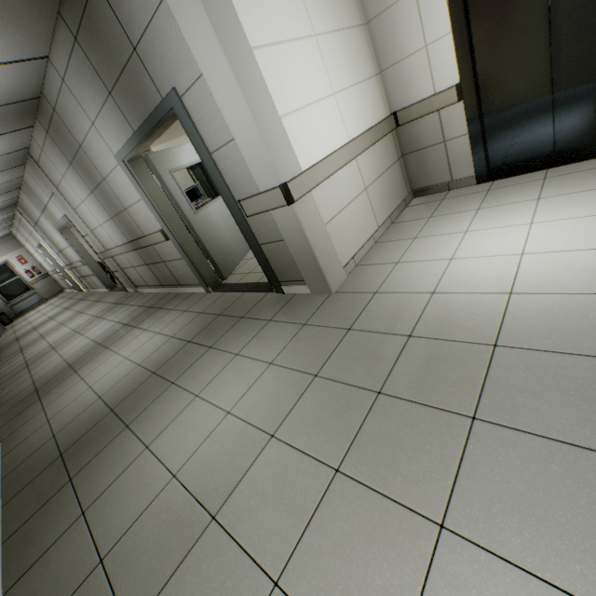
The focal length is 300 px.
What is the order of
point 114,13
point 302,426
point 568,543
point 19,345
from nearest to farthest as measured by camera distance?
point 568,543 < point 302,426 < point 114,13 < point 19,345

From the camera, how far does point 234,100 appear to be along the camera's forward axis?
2.27 m

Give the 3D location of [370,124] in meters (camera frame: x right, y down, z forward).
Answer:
(0.84, -2.03, 3.49)

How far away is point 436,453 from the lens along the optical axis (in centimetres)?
136

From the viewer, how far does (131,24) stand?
7.97ft

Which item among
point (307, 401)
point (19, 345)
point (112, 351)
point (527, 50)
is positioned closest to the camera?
point (307, 401)

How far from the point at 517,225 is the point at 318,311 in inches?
74.3

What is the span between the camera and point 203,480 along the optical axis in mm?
1799

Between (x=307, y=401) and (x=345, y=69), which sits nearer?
(x=307, y=401)

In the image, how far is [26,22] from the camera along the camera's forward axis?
275cm

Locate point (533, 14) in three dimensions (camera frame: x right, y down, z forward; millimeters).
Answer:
(2164, -2609, 2742)

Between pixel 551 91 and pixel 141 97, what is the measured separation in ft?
13.3

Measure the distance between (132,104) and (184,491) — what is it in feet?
11.6

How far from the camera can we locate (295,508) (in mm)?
1428

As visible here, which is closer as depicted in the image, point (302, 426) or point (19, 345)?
point (302, 426)

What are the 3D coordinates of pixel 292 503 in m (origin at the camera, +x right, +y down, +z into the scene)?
(-0.03, 1.00, 1.46)

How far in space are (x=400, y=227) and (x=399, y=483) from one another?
297cm

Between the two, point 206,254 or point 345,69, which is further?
point 206,254

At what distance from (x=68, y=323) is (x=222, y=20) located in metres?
8.22

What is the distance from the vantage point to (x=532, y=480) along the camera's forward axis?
1138mm

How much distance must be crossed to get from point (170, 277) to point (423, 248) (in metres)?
4.29

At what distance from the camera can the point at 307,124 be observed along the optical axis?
9.00ft

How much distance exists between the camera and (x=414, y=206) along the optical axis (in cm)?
402
